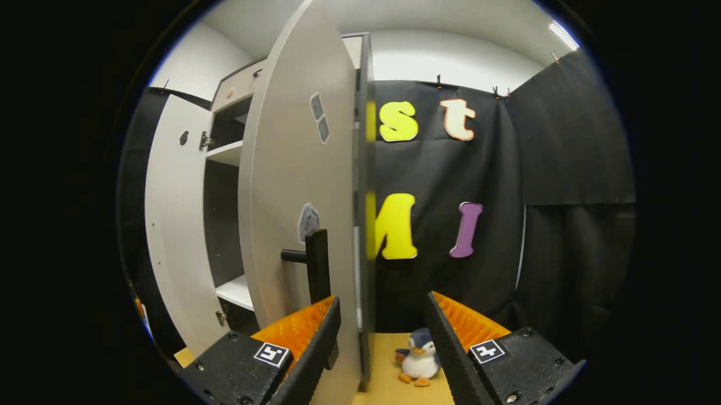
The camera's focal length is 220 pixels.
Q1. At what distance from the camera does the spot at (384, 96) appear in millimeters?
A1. 894 millimetres

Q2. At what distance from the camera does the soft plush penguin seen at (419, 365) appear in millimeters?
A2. 432 millimetres

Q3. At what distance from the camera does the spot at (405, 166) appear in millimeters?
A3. 865 millimetres

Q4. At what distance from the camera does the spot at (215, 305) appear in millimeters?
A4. 501 millimetres

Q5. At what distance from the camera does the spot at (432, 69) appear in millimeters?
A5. 960 millimetres

